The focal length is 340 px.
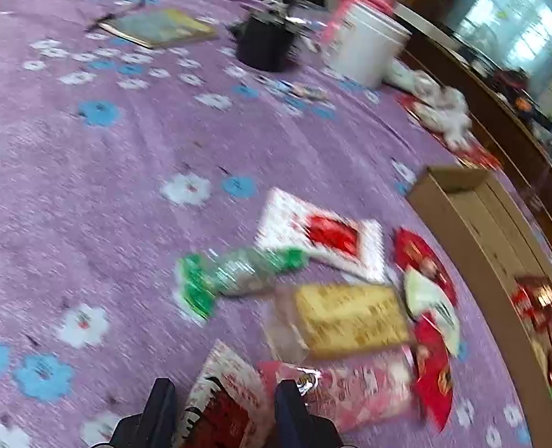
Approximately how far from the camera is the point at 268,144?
0.24m

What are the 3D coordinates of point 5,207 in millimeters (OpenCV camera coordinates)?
(-128, -15, 128)

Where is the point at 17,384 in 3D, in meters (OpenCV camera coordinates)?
(-0.094, 0.054, 0.088)

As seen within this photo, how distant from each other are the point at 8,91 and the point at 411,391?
0.32m

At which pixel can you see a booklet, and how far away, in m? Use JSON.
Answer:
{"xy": [157, 24], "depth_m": 0.318}

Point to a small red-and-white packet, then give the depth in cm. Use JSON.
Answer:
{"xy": [218, 444], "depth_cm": 9.8}

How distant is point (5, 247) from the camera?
11.7 centimetres

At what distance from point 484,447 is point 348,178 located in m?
0.21

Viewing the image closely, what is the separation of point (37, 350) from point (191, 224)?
95 millimetres

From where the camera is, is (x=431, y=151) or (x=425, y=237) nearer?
(x=425, y=237)

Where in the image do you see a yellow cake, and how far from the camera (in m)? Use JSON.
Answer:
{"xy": [346, 318], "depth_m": 0.160}

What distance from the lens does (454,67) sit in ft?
3.39

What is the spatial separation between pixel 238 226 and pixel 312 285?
50 mm

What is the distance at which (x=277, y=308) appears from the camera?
5.94 inches

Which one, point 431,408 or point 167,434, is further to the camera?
point 431,408

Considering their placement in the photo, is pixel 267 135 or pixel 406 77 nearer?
pixel 267 135

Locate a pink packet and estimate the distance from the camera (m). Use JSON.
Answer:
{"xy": [346, 388], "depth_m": 0.139}

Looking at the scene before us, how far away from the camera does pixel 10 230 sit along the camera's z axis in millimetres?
123

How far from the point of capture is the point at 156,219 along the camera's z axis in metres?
0.16

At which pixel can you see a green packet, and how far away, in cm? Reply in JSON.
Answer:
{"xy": [234, 271], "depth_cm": 14.4}

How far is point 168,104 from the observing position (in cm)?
22.7

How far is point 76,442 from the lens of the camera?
0.09 m
